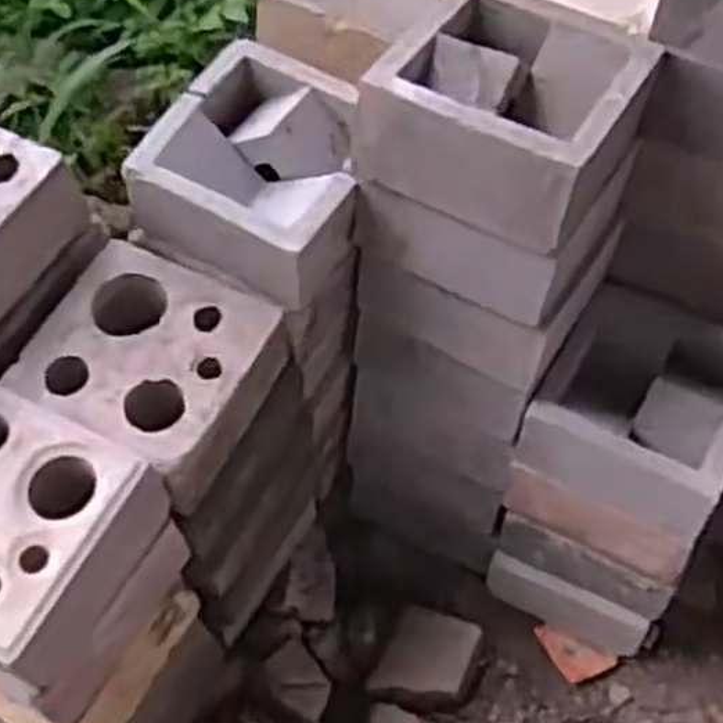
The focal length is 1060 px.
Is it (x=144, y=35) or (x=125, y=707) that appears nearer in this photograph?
(x=125, y=707)

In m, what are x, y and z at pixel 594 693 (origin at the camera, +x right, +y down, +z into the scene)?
(0.286, 0.410, 1.328)

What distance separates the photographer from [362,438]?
4.262 feet

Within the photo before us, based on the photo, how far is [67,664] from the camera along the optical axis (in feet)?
2.94

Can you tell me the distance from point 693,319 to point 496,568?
40.4 cm

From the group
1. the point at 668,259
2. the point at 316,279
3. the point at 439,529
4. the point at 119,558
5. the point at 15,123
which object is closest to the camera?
the point at 119,558

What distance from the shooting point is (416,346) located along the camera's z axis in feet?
3.65

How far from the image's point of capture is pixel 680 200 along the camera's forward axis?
1.05 m

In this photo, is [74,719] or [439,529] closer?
[74,719]

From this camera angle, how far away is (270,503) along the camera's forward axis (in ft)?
3.81

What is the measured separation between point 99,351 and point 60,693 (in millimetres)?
309

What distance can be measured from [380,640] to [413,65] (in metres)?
0.74

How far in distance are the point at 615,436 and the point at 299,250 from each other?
0.39 m

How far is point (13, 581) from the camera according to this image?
842 mm

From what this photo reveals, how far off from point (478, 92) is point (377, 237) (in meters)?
0.17

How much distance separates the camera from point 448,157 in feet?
2.96

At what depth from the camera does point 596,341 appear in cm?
116.8

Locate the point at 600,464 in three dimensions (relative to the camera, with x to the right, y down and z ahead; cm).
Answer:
(24.3, 10.6, 110.2)

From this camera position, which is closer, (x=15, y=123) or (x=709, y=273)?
(x=709, y=273)

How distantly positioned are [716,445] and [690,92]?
34.3cm

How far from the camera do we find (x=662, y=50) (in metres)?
0.94

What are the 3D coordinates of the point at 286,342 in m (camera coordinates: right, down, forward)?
(-0.075, -0.018, 1.037)

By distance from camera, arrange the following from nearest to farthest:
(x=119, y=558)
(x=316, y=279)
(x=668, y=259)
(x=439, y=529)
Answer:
(x=119, y=558) → (x=316, y=279) → (x=668, y=259) → (x=439, y=529)
